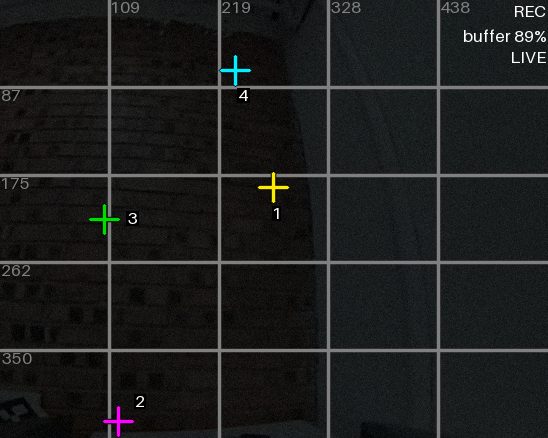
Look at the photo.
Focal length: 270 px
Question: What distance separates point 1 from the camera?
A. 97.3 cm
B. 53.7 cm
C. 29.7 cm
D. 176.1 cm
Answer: A

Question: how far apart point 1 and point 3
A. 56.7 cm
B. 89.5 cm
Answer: A

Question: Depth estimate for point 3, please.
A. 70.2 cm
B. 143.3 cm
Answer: A

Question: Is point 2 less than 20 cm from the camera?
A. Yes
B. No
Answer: B

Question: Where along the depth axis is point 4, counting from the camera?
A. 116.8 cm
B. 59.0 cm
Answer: A

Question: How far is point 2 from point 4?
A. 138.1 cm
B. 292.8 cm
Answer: A

